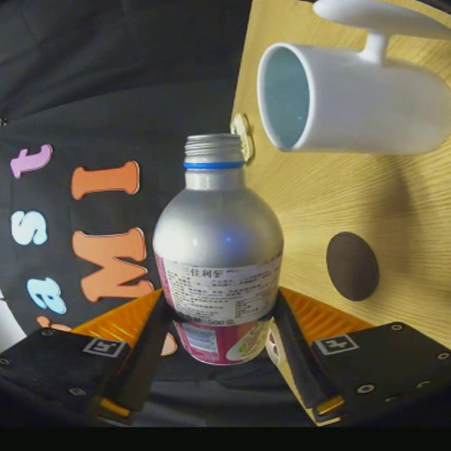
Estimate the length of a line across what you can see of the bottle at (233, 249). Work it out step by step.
Physical span: about 5.7 cm
Edges: (153, 249), (282, 249)
Span in pixels = 282 - 153 = 129 px
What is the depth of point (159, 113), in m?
0.757
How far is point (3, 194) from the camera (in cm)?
70.6
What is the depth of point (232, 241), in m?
0.096
